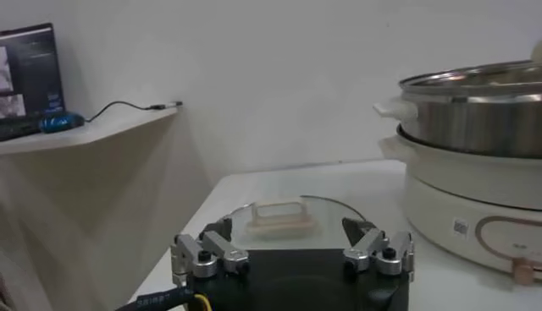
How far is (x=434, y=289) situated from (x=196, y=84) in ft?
2.20

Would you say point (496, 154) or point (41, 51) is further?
point (41, 51)

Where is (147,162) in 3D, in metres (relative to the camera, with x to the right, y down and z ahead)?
(-0.371, 0.013, 0.817)

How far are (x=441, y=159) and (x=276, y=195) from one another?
353 mm

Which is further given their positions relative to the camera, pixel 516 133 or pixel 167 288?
pixel 167 288

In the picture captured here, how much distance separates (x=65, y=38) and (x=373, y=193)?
2.891 ft

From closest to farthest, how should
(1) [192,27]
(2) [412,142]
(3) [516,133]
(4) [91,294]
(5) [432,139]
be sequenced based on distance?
(3) [516,133] < (5) [432,139] < (2) [412,142] < (1) [192,27] < (4) [91,294]

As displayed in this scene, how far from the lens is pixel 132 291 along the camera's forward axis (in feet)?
3.17

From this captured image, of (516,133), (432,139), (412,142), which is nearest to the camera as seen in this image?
(516,133)

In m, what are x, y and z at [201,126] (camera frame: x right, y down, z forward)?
(-0.200, -0.088, 0.767)

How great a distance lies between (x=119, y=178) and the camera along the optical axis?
2.767ft

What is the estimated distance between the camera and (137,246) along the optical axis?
0.91 meters

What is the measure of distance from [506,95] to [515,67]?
279 mm

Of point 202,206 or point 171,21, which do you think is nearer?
point 202,206

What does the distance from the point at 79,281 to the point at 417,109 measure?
119.4 cm

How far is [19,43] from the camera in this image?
0.73 meters

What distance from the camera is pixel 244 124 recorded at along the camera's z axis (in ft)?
2.47

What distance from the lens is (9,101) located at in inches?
29.53

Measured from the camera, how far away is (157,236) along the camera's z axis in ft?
2.91

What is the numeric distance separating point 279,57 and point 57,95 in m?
0.59

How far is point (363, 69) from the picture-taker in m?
0.68

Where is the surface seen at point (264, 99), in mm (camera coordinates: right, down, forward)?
(-23, -153, 726)

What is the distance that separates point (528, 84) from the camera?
248mm
